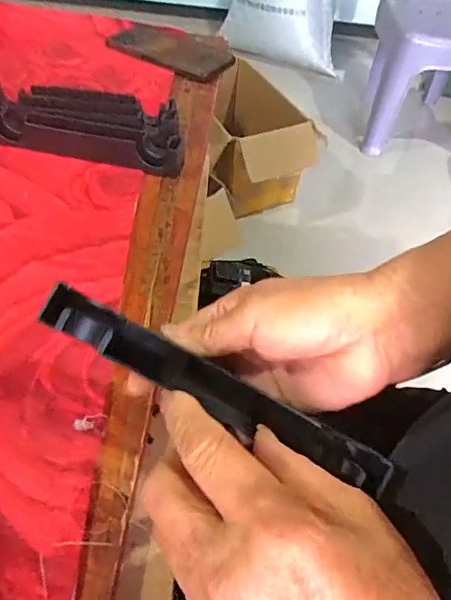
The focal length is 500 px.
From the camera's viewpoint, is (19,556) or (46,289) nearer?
(19,556)

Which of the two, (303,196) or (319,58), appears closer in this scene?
(303,196)

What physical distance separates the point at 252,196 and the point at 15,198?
2.501 ft

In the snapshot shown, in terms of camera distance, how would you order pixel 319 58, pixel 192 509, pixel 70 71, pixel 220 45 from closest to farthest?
pixel 192 509, pixel 70 71, pixel 220 45, pixel 319 58

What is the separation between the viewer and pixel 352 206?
1.274 meters

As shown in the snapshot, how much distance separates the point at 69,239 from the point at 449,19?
54.25 inches

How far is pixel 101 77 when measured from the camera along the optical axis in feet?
2.040

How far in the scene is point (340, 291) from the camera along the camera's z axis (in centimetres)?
24.5

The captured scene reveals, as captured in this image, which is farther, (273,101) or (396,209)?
(396,209)

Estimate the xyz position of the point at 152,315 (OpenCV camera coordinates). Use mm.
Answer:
(-56, 12, 386)

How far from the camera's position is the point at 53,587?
0.259 meters

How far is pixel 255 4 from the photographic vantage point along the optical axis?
5.158 feet

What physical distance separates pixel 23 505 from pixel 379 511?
204 millimetres

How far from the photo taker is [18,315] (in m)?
0.376

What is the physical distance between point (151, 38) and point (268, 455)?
0.631 m

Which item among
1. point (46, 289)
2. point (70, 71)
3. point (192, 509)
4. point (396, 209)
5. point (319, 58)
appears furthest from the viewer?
point (319, 58)

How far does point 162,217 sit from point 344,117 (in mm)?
1236

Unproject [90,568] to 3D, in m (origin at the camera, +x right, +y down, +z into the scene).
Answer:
(-0.073, 0.146, 0.269)

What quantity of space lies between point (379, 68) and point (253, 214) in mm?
582

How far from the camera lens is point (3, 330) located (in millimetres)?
366

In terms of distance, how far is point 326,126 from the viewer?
4.754 feet

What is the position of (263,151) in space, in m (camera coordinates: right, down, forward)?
(0.078, -0.298, 1.024)

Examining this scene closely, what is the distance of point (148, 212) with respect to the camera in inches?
18.16
